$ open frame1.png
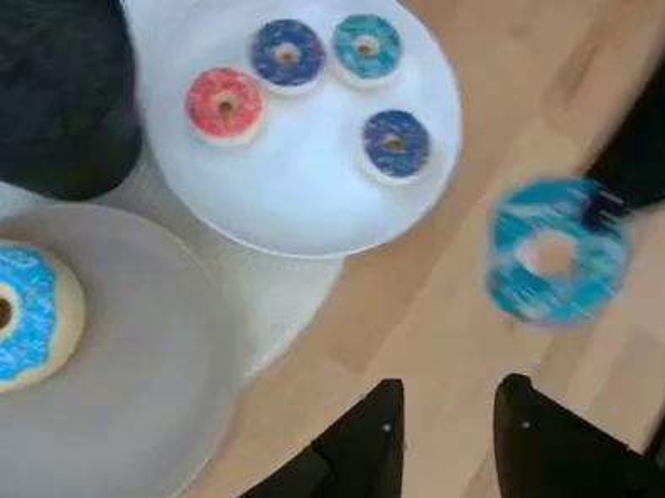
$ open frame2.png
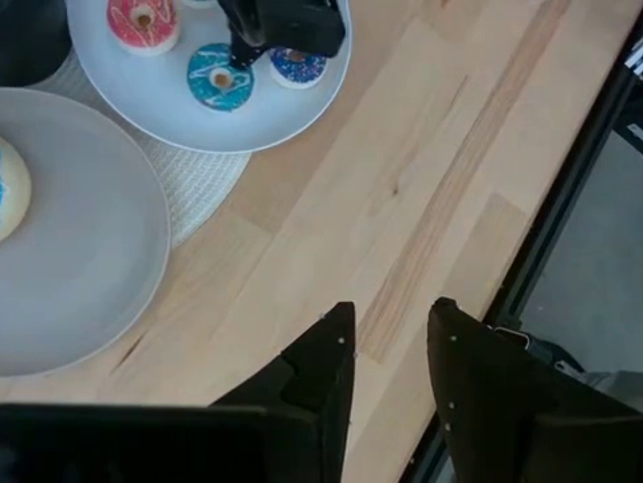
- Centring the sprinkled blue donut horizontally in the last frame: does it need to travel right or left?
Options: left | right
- right
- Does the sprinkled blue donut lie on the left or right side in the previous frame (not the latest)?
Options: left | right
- right
